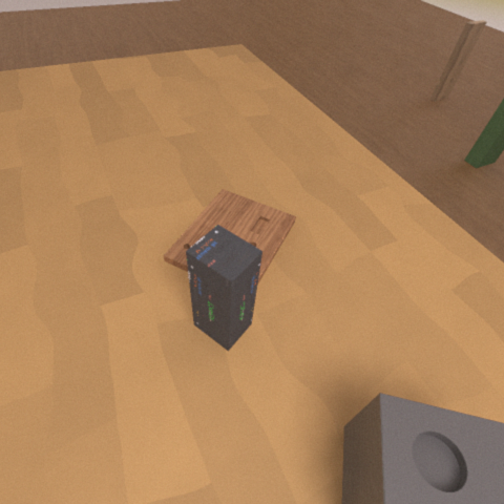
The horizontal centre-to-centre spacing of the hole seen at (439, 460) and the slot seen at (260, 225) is 23.0 cm.
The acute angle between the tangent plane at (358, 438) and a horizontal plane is 90 degrees.
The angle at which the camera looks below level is 49 degrees.
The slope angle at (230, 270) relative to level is 0 degrees.
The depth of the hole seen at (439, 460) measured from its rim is 0.6 cm.
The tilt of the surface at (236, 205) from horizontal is 0 degrees.
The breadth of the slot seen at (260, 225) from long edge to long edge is 1.1 cm.
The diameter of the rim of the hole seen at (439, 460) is 2.6 cm.
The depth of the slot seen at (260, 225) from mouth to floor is 0.4 cm.
